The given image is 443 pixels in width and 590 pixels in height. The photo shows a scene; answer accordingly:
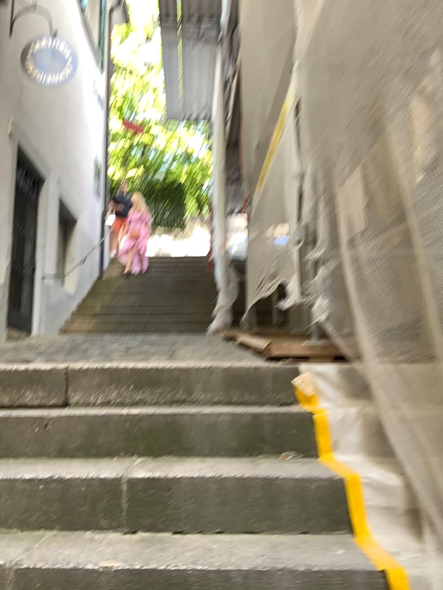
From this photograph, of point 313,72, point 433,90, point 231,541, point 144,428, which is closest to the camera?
point 433,90

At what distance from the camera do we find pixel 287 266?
3.26 meters

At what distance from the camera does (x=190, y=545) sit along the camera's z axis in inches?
55.9

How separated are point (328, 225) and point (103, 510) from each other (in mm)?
1383

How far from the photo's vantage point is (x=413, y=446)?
153 cm

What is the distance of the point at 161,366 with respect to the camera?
7.35 feet

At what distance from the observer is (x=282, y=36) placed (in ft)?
12.4

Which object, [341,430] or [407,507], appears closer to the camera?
[407,507]

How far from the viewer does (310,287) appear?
8.54 ft

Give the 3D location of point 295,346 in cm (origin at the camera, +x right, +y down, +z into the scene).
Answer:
(34, 24, 252)

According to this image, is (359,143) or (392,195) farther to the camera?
(359,143)

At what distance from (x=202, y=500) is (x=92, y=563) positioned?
0.40m

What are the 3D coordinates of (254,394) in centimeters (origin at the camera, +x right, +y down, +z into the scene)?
(14, 41, 226)

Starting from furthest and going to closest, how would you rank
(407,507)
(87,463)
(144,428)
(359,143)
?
(144,428)
(359,143)
(87,463)
(407,507)

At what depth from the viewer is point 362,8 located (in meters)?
1.83

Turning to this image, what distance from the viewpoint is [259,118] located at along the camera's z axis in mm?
4389

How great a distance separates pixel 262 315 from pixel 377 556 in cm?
310

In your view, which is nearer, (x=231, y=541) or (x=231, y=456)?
(x=231, y=541)

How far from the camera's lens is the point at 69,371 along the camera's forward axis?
2236 mm

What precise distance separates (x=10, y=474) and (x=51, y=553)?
0.37 meters

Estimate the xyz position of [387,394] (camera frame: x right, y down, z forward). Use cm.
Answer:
(50, 30, 165)

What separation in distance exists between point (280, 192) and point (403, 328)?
7.30ft

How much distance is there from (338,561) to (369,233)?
1.00 metres
